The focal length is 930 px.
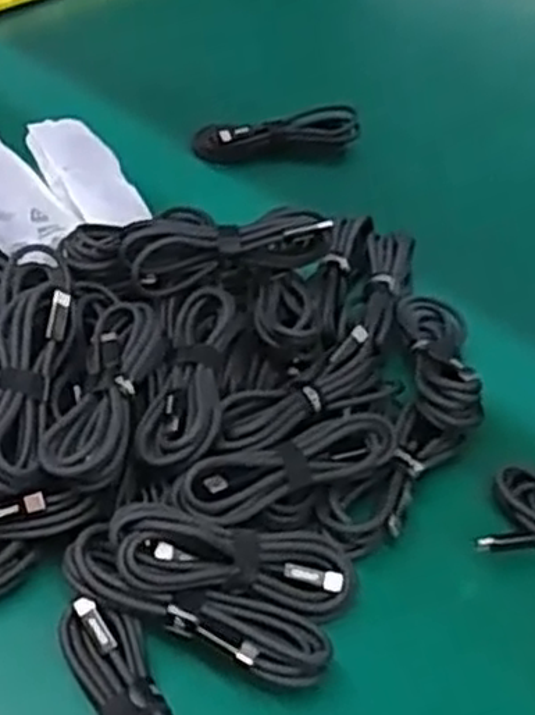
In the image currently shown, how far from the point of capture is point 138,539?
0.384 m

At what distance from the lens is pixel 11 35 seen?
791 millimetres

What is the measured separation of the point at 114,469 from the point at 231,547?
0.197ft

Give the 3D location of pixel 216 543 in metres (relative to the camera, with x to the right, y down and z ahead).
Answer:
(-0.023, 0.079, 0.399)

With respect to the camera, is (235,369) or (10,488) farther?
(235,369)

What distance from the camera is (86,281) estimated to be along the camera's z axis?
1.635ft

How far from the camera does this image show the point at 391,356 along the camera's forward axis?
0.530 metres

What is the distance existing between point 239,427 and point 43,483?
98 mm

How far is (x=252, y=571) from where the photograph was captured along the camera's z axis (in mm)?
403

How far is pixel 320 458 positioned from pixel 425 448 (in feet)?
0.222

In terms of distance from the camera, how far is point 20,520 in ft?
1.319

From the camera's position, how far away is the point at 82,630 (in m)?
0.386

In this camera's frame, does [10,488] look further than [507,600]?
No

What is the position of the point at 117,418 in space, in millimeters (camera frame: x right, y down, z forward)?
(-68, 27, 414)

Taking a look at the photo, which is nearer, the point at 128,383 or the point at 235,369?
the point at 128,383

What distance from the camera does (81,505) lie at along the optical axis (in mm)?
406

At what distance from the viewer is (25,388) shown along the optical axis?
0.415 metres

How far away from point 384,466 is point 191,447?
99 millimetres

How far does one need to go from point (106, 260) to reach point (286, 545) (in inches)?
7.28

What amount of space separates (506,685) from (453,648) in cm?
2.5

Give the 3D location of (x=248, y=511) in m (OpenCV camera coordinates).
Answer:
(-0.009, 0.068, 0.417)
